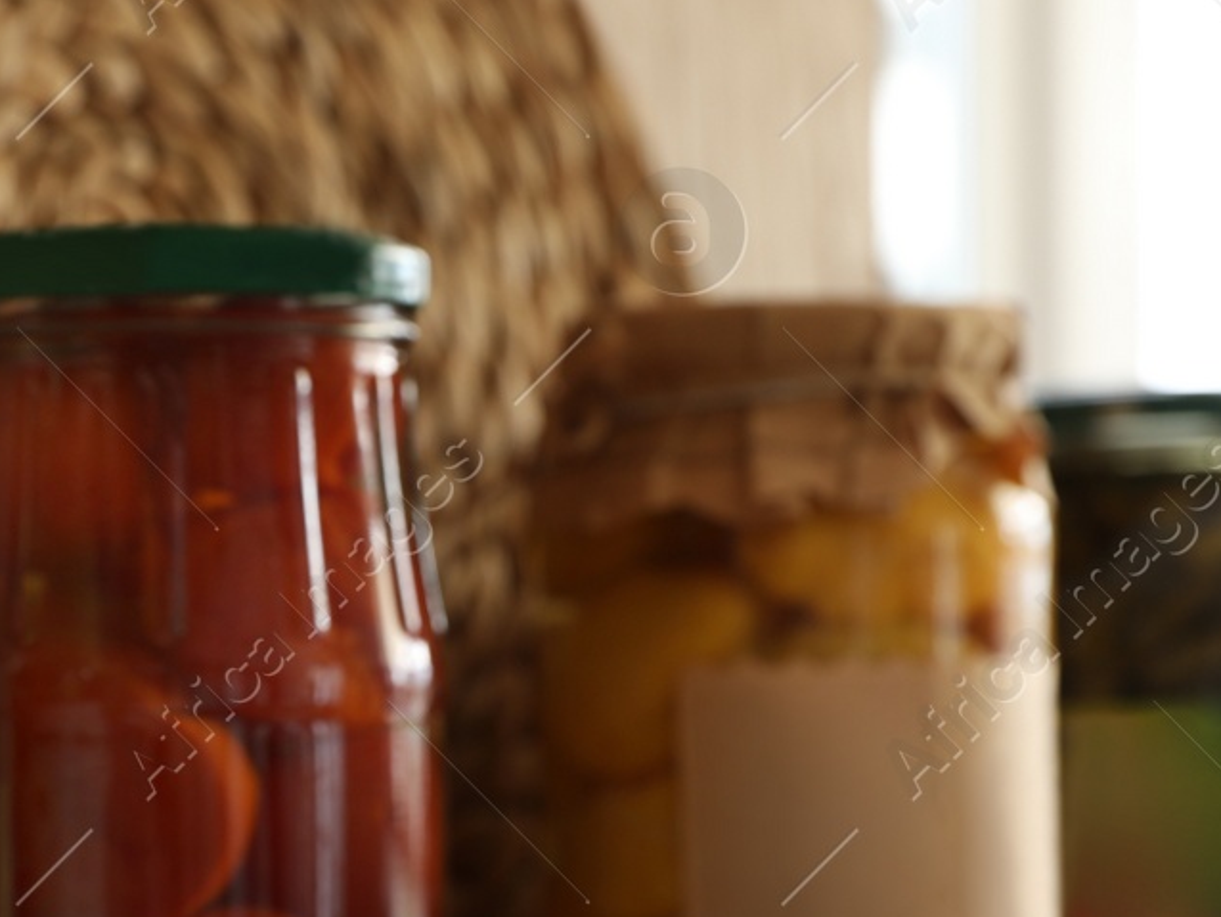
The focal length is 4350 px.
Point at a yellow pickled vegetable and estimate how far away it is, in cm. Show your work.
Position in the image: (636, 667)
Endpoints: (555, 759), (718, 575)
Size in the image = sqrt((718 - 555)^2 + (759 - 575)^2) = 246 px
True size ≈ 4.0 cm
Depth = focal length * true size / size in the image = 4350 * 4.0 / 246 = 70.7 cm
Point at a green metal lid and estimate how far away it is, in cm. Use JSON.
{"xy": [167, 263], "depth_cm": 61.2}
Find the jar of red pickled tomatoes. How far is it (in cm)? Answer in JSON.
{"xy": [163, 759], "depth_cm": 60.5}
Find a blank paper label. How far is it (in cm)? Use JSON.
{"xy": [875, 860], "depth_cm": 68.4}
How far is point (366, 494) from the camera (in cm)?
63.5
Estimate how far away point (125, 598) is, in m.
0.612
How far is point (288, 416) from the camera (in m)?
0.625
